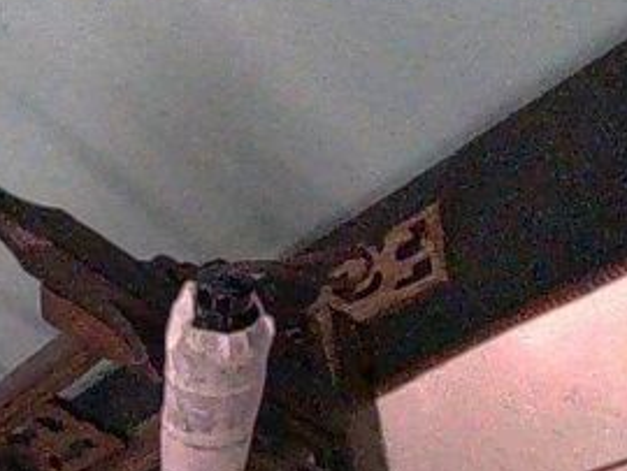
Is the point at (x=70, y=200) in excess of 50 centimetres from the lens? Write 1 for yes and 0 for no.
0
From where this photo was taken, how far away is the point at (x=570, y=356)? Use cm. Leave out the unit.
26.9
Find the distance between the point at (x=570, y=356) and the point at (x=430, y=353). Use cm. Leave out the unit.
5.1
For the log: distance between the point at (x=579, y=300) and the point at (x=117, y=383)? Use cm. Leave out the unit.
23.8
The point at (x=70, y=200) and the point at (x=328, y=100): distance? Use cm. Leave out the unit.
11.5
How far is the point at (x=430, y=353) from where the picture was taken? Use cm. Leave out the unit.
30.8
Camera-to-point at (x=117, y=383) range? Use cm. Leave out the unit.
43.6
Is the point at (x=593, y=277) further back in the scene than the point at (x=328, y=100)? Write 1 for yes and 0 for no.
0
